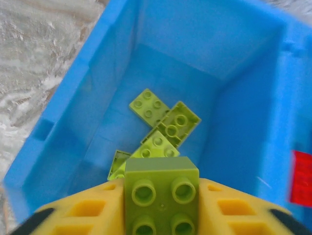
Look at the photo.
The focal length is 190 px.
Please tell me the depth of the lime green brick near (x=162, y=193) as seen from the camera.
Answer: about 0.079 metres
